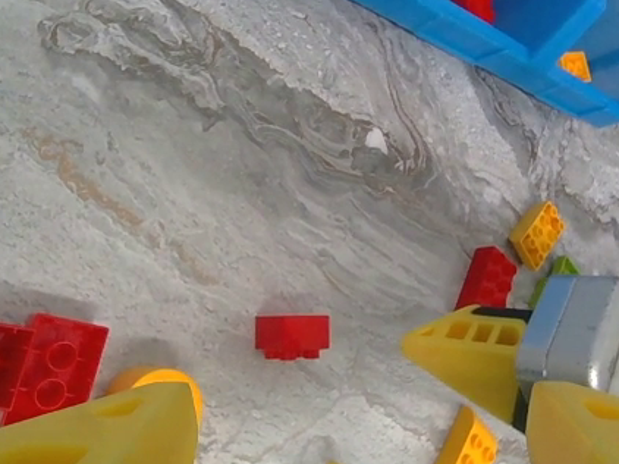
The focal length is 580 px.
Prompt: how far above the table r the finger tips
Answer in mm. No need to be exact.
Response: 230

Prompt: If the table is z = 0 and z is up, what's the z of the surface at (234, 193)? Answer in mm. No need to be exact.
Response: 0

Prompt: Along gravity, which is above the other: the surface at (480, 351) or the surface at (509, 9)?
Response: surface at (480, 351)

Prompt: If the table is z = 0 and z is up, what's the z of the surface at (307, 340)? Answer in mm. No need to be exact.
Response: 30

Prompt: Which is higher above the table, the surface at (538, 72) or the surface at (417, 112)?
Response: surface at (538, 72)

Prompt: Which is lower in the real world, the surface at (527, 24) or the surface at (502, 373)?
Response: surface at (527, 24)

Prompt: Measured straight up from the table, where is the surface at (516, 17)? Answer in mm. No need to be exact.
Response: 45

